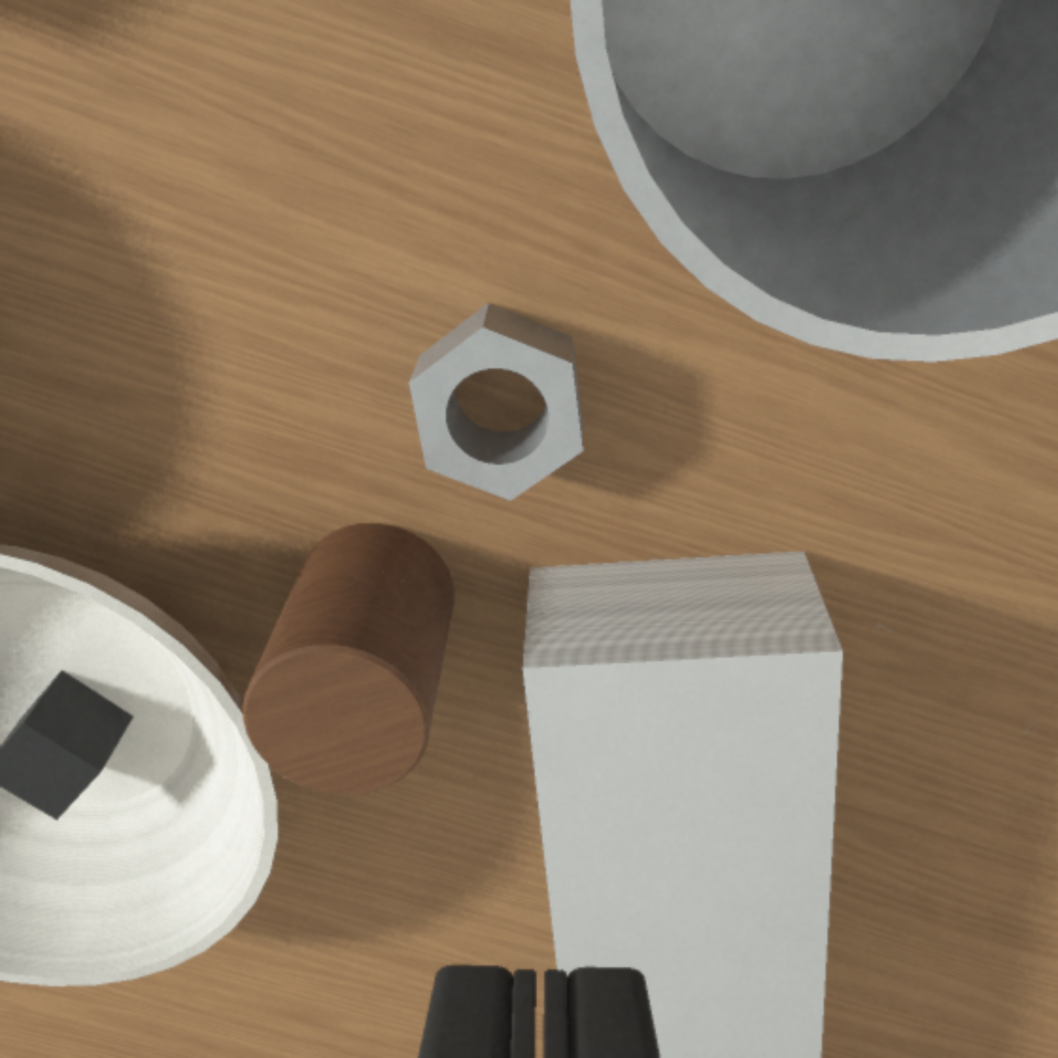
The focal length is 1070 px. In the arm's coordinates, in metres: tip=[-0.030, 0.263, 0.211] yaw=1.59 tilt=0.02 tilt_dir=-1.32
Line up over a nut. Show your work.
Nut: pixel (478, 444)
Where the gripper would land: (557, 458)
Offset right in the picture: about -0.017 m
Offset up in the picture: about -0.001 m
Picture right, in the arm's axes = (cos(yaw), sin(yaw)) = (cos(1.59), sin(1.59)) = (-0.019, 1.000)
Picture up, in the arm's axes = (-sin(yaw), cos(yaw)) = (-1.000, -0.019)
Move = offset right * picture right + offset up * picture up = -0.017 * (-0.019, 1.000) + (-0.001) * (-1.000, -0.019) = (0.001, -0.017) m
Goal = tip + move = (-0.030, 0.263) + (0.001, -0.017) = (-0.029, 0.246) m
Distance to move = sqrt(0.001^2 + (-0.017)^2) = 0.017 m
Already lined up (within 0.02 m)? 0.017 < 0.02, so yes
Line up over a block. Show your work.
Block: pixel (690, 788)
Where the gripper would land: (557, 458)
Offset right in the picture: about 0.029 m
Offset up in the picture: about -0.066 m
Picture right, in the arm's axes = (cos(yaw), sin(yaw)) = (cos(1.59), sin(1.59)) = (-0.019, 1.000)
Picture up, in the arm's axes = (-sin(yaw), cos(yaw)) = (-1.000, -0.019)
Move = offset right * picture right + offset up * picture up = 0.029 * (-0.019, 1.000) + (-0.066) * (-1.000, -0.019) = (0.065, 0.030) m
Goal = tip + move = (-0.030, 0.263) + (0.065, 0.030) = (0.035, 0.293) m
Distance to move = sqrt(0.065^2 + 0.030^2) = 0.072 m
Already lined up (within 0.02 m)? 0.072 >= 0.02, so no
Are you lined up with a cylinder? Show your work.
Cylinder: pixel (354, 662)
Where the gripper would land: (557, 458)
Offset right in the picture: about -0.038 m
Offset up in the picture: about -0.027 m
Picture right, in the arm's axes = (cos(yaw), sin(yaw)) = (cos(1.59), sin(1.59)) = (-0.019, 1.000)
Picture up, in the arm's axes = (-sin(yaw), cos(yaw)) = (-1.000, -0.019)
Move = offset right * picture right + offset up * picture up = -0.038 * (-0.019, 1.000) + (-0.027) * (-1.000, -0.019) = (0.028, -0.037) m
Goal = tip + move = (-0.030, 0.263) + (0.028, -0.037) = (-0.002, 0.226) m
Distance to move = sqrt(0.028^2 + (-0.037)^2) = 0.046 m
Lined up (within 0.02 m)? 0.046 >= 0.02, so no
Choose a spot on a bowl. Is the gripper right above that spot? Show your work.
Bowl: pixel (152, 803)
Where the gripper would land: (557, 458)
Offset right in the picture: about -0.104 m
Offset up in the picture: about -0.104 m
Picture right, in the arm's axes = (cos(yaw), sin(yaw)) = (cos(1.59), sin(1.59)) = (-0.019, 1.000)
Picture up, in the arm's axes = (-sin(yaw), cos(yaw)) = (-1.000, -0.019)
Move = offset right * picture right + offset up * picture up = -0.104 * (-0.019, 1.000) + (-0.104) * (-1.000, -0.019) = (0.106, -0.102) m
Goal = tip + move = (-0.030, 0.263) + (0.106, -0.102) = (0.076, 0.161) m
Distance to move = sqrt(0.106^2 + (-0.102)^2) = 0.147 m
Lined up (within 0.02 m)? 0.147 >= 0.02, so no
